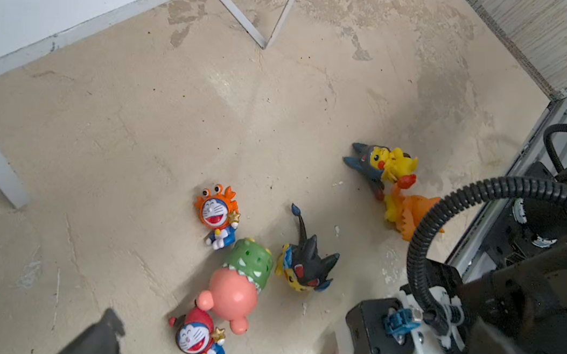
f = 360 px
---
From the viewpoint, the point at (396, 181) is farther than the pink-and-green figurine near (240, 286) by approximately 9.4 cm.
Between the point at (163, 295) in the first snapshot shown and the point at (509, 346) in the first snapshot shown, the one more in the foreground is the point at (509, 346) in the first snapshot shown.
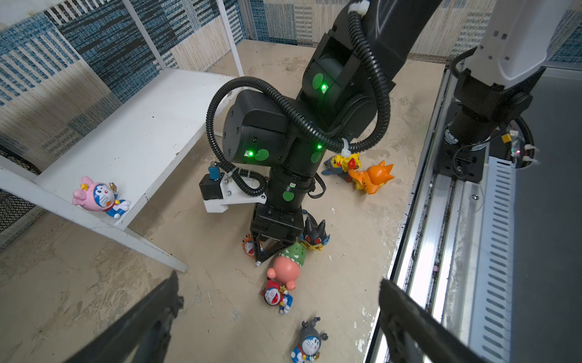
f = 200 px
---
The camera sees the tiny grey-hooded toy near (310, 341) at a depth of 25.6 cm.
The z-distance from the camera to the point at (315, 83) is 21.0 cm.
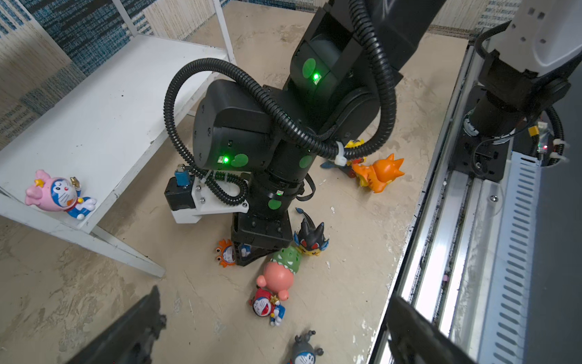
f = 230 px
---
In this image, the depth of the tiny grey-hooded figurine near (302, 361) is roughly 26.4 cm.
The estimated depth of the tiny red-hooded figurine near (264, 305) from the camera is 29.3 cm.
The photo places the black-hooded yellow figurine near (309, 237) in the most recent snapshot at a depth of 30.2 cm.
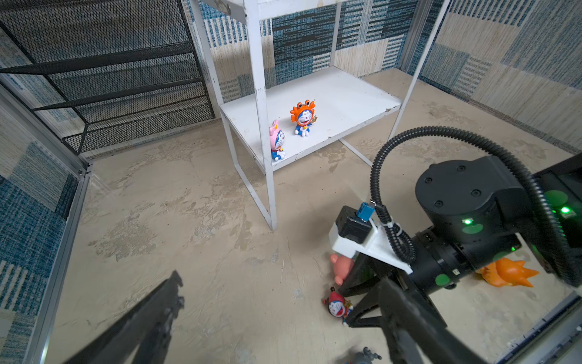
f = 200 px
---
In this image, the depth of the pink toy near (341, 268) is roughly 32.0 cm.
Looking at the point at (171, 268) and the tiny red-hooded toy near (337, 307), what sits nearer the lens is the tiny red-hooded toy near (337, 307).
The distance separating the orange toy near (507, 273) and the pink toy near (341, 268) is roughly 24.1 cm.
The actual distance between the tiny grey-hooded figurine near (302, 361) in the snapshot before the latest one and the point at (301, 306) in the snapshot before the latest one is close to 6.1 cm.
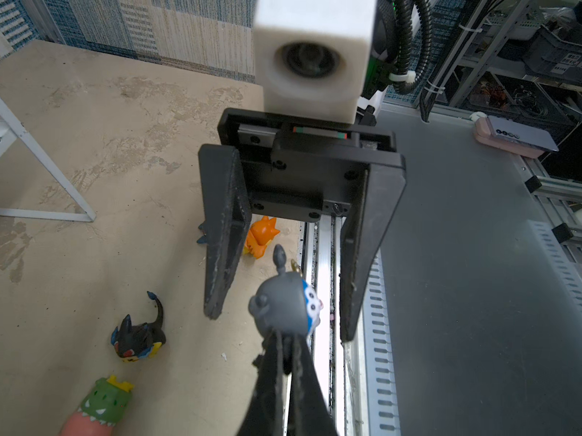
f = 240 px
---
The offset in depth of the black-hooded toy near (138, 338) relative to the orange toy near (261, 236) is -10.7 cm.
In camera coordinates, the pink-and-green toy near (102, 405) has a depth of 24.4 cm.
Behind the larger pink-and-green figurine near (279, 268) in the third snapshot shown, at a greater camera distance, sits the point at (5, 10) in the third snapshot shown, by 7.1 cm.
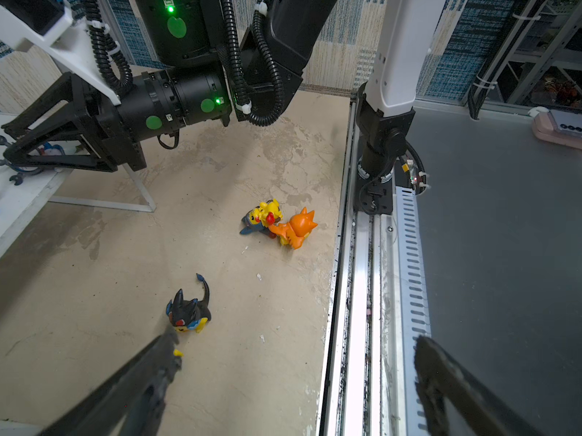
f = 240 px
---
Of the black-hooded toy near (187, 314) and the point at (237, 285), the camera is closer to the black-hooded toy near (187, 314).
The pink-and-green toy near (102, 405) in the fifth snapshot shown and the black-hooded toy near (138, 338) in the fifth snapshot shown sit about 6.0 cm from each other.
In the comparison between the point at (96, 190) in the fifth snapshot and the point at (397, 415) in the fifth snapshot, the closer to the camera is the point at (397, 415) in the fifth snapshot.
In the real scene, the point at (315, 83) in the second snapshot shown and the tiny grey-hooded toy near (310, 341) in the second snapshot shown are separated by 28.8 cm, point to point.
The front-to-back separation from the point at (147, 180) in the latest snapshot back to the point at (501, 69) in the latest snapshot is 7.6 cm.
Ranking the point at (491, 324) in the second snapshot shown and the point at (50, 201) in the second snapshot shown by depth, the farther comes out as the point at (491, 324) in the second snapshot shown.
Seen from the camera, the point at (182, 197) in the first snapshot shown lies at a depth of 34.2 cm.
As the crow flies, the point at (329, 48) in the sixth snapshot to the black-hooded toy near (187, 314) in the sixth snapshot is 65.1 cm.
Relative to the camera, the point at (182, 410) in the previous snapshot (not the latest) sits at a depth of 28.0 cm.
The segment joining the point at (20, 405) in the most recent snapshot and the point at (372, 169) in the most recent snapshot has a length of 56.0 cm.
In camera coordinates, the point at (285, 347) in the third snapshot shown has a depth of 29.4 cm.
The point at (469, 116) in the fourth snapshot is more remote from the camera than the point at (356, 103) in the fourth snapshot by 22.7 cm.
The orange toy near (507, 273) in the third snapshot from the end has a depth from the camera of 30.2 cm.
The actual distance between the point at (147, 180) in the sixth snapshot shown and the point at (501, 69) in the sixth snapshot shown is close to 81.9 cm.
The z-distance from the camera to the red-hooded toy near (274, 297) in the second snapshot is 29.1 cm.
